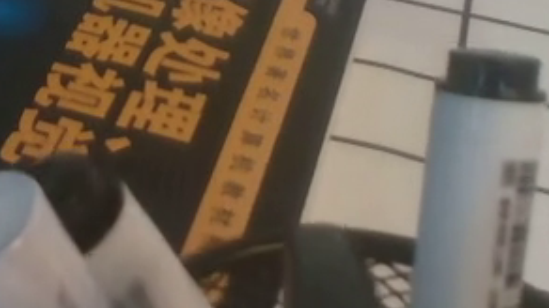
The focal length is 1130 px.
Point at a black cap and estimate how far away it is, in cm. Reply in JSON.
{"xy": [478, 74], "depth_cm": 16.0}
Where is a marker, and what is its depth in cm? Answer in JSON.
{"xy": [486, 119], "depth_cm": 15.8}
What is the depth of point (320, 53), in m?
0.329
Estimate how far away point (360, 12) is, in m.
0.346
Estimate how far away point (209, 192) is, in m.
0.286
